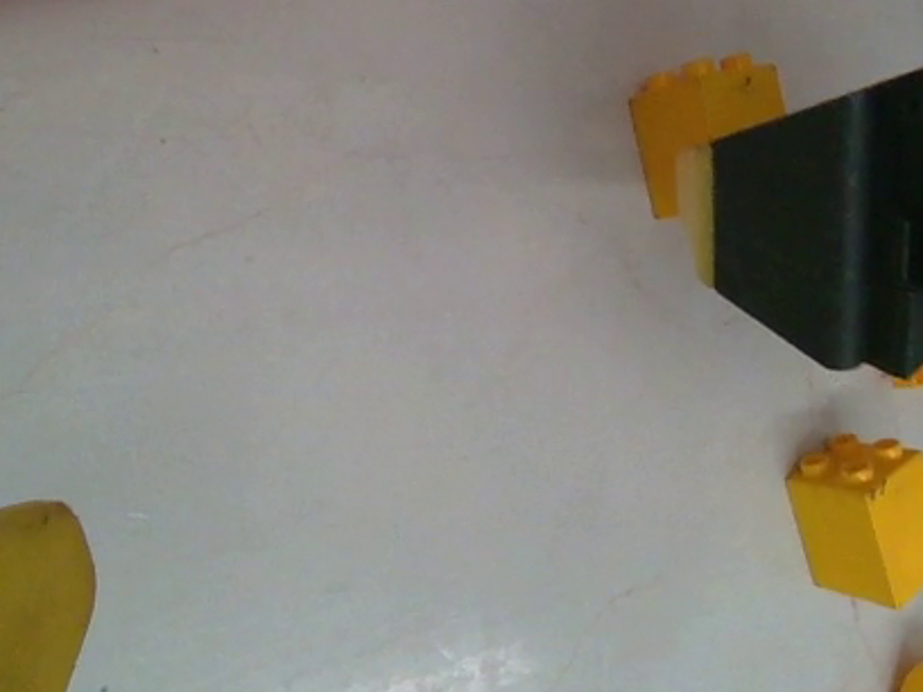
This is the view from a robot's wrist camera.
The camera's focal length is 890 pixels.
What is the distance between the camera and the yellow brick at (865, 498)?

10.4 in

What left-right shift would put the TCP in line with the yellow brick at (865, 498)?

right 4.0 in

